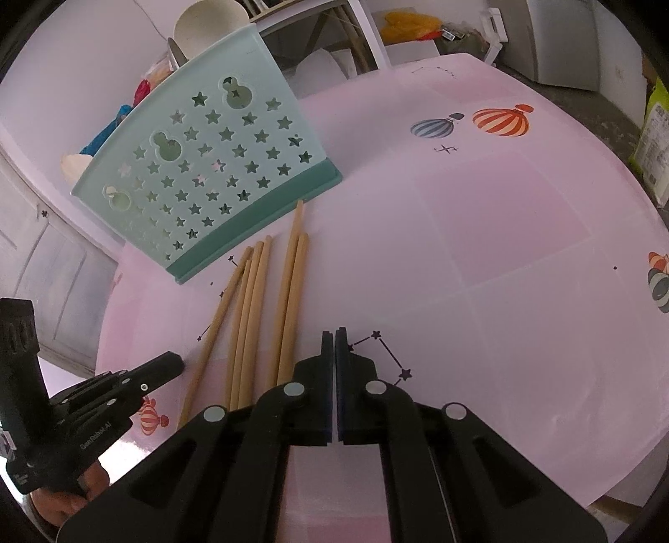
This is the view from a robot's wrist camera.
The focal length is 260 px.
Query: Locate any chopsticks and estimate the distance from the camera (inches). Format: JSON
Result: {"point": [255, 317], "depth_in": 6.3}
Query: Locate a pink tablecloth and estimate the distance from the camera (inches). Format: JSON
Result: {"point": [480, 217], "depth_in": 5.3}
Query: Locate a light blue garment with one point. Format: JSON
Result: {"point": null}
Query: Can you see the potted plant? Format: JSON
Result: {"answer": false}
